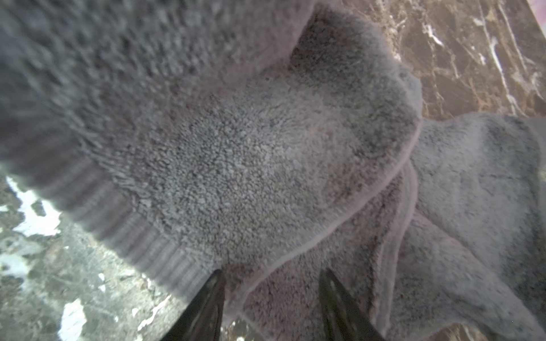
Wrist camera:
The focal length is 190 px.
(1) How much farther from the camera is the point at (436,65) than the point at (424,251)? No need to be exact. Reply in plain English.
Solution: About 78 mm.
(2) How much farther from the camera is the point at (460,144) than the point at (204,270)? No need to be exact. Reply in plain English.
Solution: About 58 mm.
(3) How much farther from the camera is the point at (477,123) than the point at (283,298)? No need to be exact. Reply in plain English.
Solution: About 56 mm.
